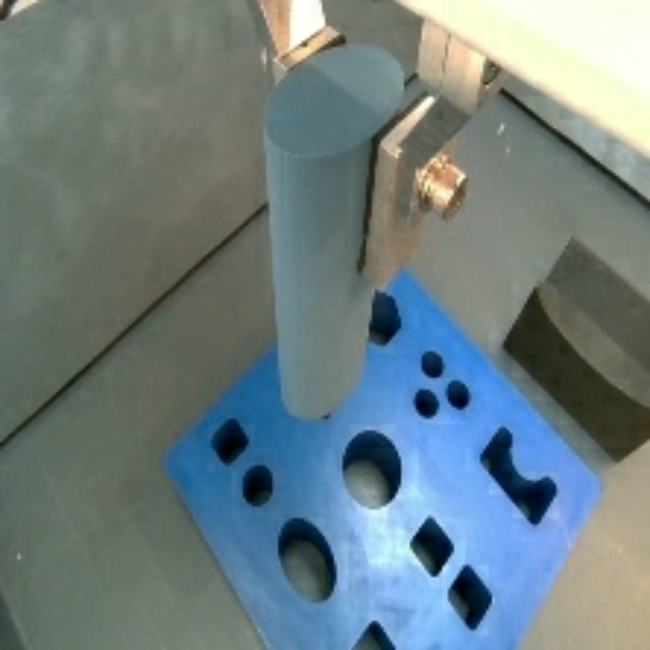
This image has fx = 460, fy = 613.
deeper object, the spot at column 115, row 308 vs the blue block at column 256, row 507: spot at column 115, row 308
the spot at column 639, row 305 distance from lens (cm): 41.3
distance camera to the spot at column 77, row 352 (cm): 41.3
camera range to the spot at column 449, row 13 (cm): 7.6
